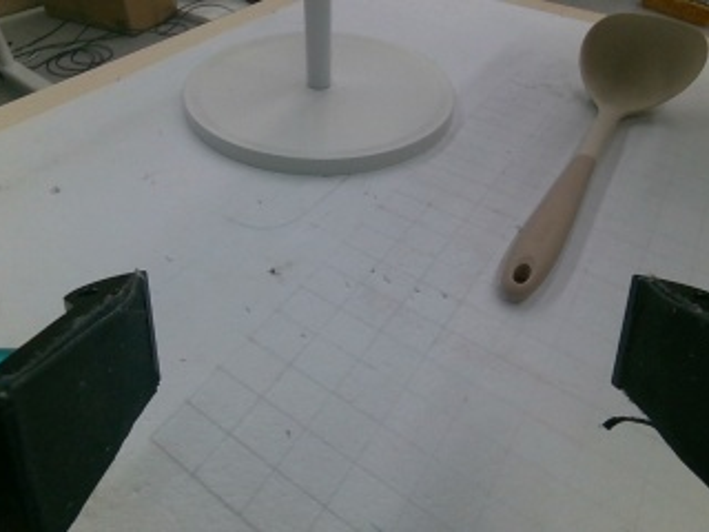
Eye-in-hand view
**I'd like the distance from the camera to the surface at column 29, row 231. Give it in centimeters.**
26.3 cm

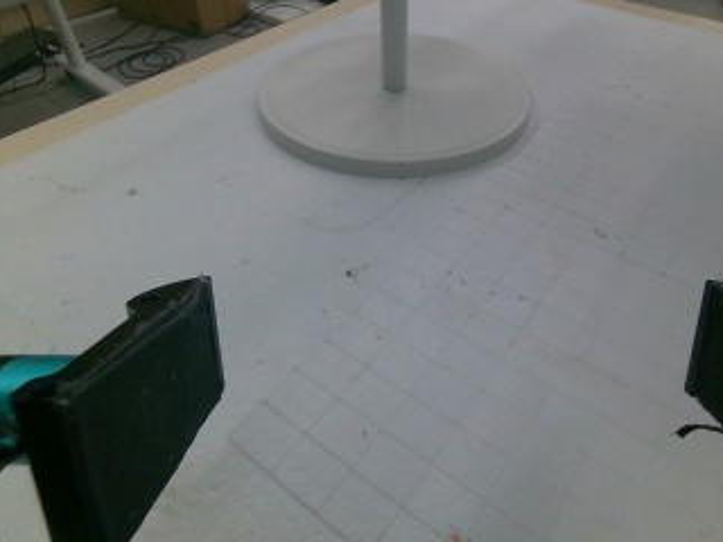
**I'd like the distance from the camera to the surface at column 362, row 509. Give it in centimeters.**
17.7 cm

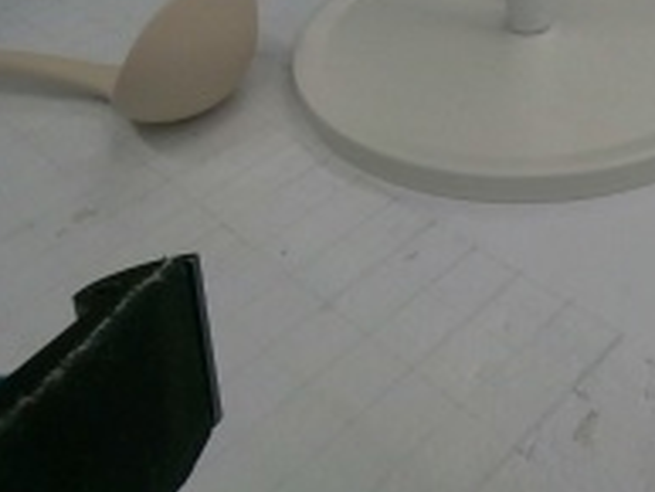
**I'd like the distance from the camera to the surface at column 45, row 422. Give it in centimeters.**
6.8 cm

